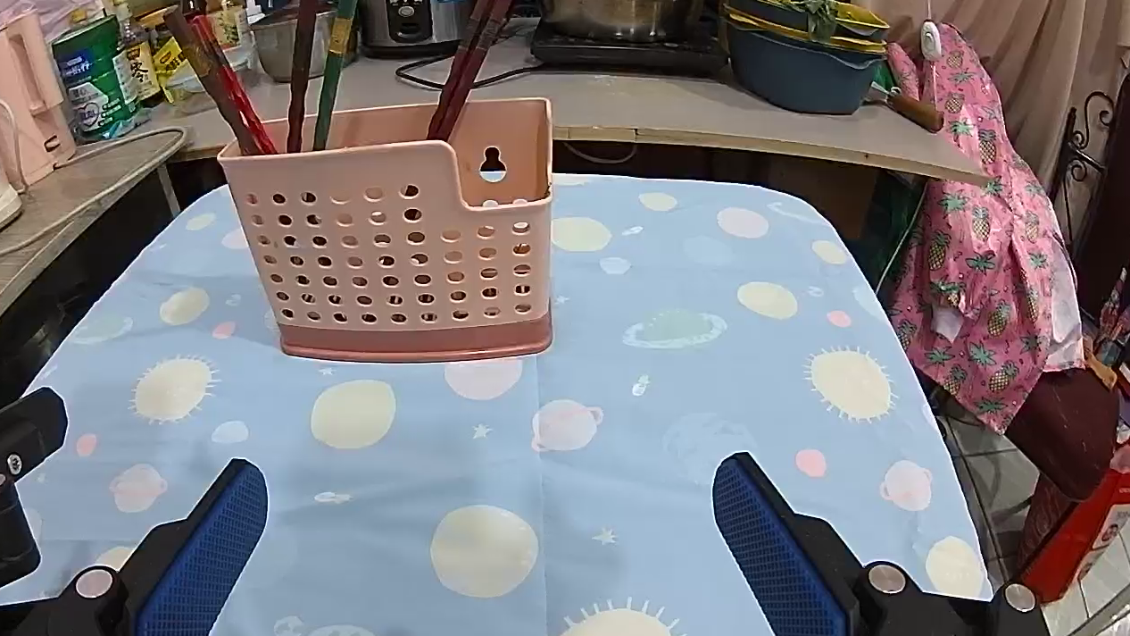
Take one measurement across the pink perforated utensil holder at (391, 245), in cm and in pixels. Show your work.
Real span ≈ 15.8 cm
Opposite edges: (382, 107), (401, 361)
Span in the image = √((401 − 382)² + (361 − 107)²) = 255 px
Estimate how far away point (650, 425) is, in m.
0.30
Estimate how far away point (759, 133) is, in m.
0.55
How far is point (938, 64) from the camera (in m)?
0.65
